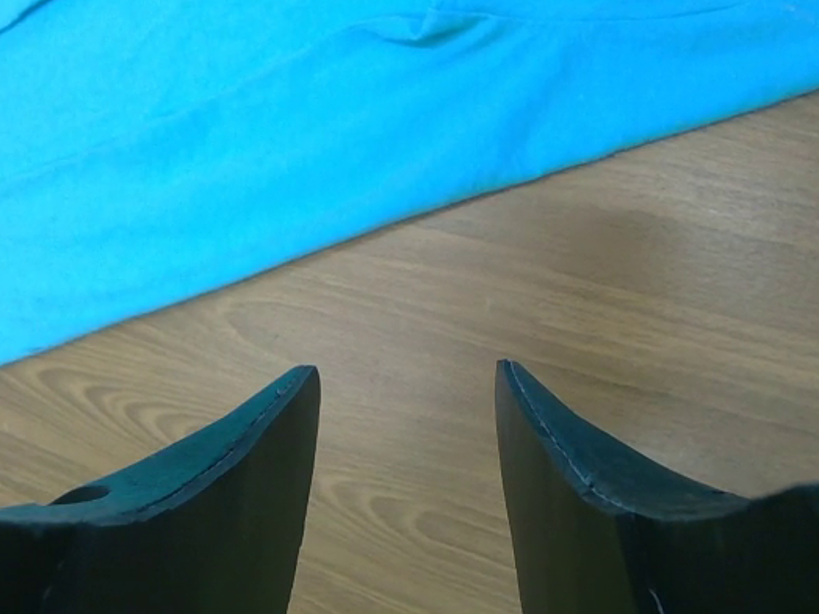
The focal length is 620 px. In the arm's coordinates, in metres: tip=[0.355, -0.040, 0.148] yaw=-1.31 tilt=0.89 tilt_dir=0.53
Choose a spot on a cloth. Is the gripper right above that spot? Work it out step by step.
Cloth: at (176, 105)
Spot straight below the gripper: (508, 332)
Offset right in the image ≈ -0.160 m
Offset up in the image ≈ 0.111 m
Image right, in the arm's axes = (cos(yaw), sin(yaw)) = (cos(-1.31), sin(-1.31)) = (0.258, -0.966)
Image up, in the arm's axes = (-sin(yaw), cos(yaw)) = (0.966, 0.258)
Move = offset right · image right + offset up · image up = -0.160 · (0.258, -0.966) + 0.111 · (0.966, 0.258) = (0.066, 0.183) m
New position = tip + move = (0.355, -0.040) + (0.066, 0.183) = (0.421, 0.143) m
Length of the move = √(0.066² + 0.183²) = 0.195 m
Lined up (within 0.02 m)? 0.195 ≥ 0.02, so no
